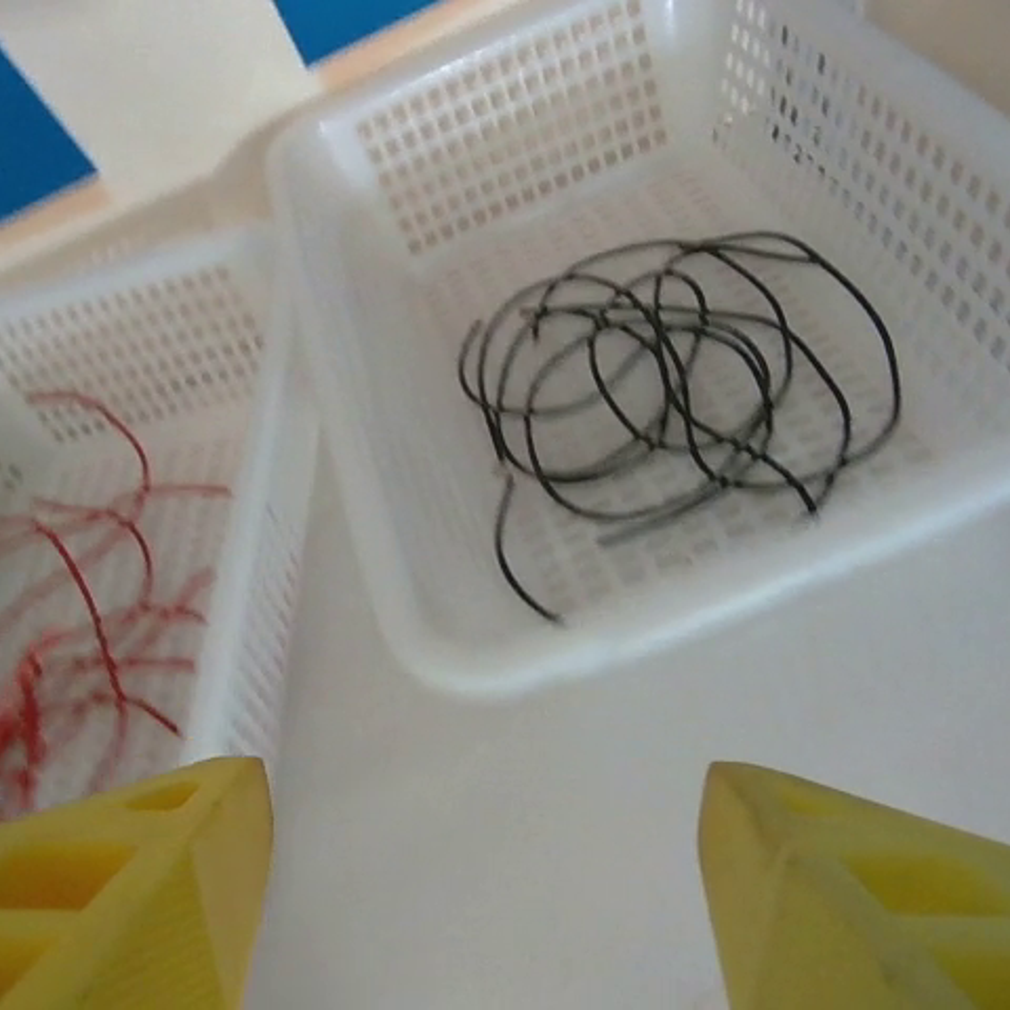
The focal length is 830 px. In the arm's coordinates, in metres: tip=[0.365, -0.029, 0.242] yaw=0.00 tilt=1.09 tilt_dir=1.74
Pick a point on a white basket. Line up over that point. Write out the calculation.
White basket: pixel (567, 131)
Where the gripper would land: (689, 976)
Gap right in the picture ≈ -0.007 m
Gap up in the picture ≈ 0.413 m
Picture right, in the arm's axes = (cos(yaw), sin(yaw)) = (cos(0.00), sin(0.00)) = (1.000, 0.000)
Picture up, in the arm's axes = (-sin(yaw), cos(yaw)) = (0.000, 1.000)
Move = gap right × picture right + gap up × picture up = -0.007 × (1.000, 0.000) + 0.413 × (0.000, 1.000) = (-0.007, 0.413) m
New position = tip + move = (0.365, -0.029) + (-0.007, 0.413) = (0.358, 0.384) m
Distance to move = √((-0.007)² + 0.413²) = 0.413 m
Lined up before moving (within 0.02 m)? 0.413 ≥ 0.02, so no
